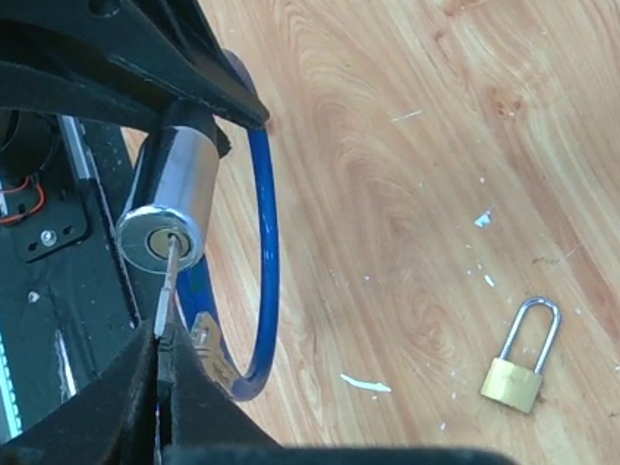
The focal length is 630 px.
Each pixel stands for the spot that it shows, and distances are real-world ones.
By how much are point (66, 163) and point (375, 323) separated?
0.949ft

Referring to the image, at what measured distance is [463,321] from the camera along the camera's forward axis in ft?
1.449

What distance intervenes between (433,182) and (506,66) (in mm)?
98

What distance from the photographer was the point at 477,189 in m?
0.463

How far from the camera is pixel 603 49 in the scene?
47.5 centimetres

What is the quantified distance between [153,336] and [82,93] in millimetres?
94

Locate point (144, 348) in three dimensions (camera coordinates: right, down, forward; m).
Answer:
(-0.033, 0.023, 0.120)

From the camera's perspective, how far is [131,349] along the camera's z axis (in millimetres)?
119

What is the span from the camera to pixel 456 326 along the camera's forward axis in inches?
17.40

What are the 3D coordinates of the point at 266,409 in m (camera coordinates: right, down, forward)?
(-0.032, 0.126, 0.446)

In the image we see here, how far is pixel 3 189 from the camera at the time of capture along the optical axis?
51.6 cm

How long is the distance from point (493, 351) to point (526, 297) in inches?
1.63

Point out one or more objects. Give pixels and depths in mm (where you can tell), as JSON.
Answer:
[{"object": "brass padlock", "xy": [519, 363], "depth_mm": 429}, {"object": "small silver key", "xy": [163, 292]}]

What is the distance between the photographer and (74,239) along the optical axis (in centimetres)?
49.9

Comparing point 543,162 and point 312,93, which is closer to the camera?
point 543,162

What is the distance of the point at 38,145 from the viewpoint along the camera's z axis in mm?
498

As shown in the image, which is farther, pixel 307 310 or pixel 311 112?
pixel 311 112
